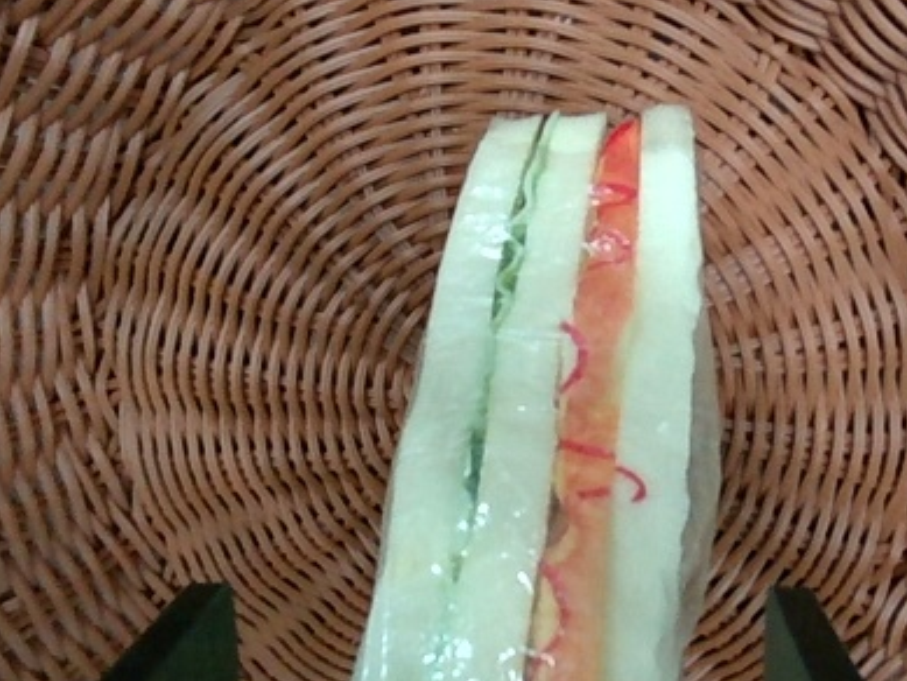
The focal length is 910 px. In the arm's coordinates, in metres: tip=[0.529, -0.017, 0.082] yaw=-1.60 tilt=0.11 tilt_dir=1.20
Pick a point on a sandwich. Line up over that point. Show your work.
Sandwich: at (549, 509)
Going straight down, the gripper lands at: (508, 600)
Gap right in the image: about 0.010 m
Gap up in the image: about 0.023 m
Image right, in the arm's axes = (cos(yaw), sin(yaw)) = (cos(-1.60), sin(-1.60)) = (-0.029, -1.000)
Image up, in the arm's axes = (-sin(yaw), cos(yaw)) = (1.000, -0.029)
Move = gap right * image right + gap up * image up = 0.010 * (-0.029, -1.000) + 0.023 * (1.000, -0.029) = (0.023, -0.011) m
New position = tip + move = (0.529, -0.017) + (0.023, -0.011) = (0.552, -0.028) m
Distance to move = sqrt(0.023^2 + (-0.011)^2) = 0.025 m
Lined up to begin with (within 0.02 m)? 0.025 >= 0.02, so no
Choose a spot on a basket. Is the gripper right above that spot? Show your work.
Basket: at (103, 320)
Going straight down, the gripper lands at: (508, 600)
Gap right in the image: about -0.120 m
Gap up in the image: about 0.041 m
Image right, in the arm's axes = (cos(yaw), sin(yaw)) = (cos(-1.60), sin(-1.60)) = (-0.029, -1.000)
Image up, in the arm's axes = (-sin(yaw), cos(yaw)) = (1.000, -0.029)
Move = gap right * image right + gap up * image up = -0.120 * (-0.029, -1.000) + 0.041 * (1.000, -0.029) = (0.044, 0.119) m
New position = tip + move = (0.529, -0.017) + (0.044, 0.119) = (0.573, 0.102) m
Distance to move = sqrt(0.044^2 + 0.119^2) = 0.127 m
Lined up (within 0.02 m)? 0.127 >= 0.02, so no
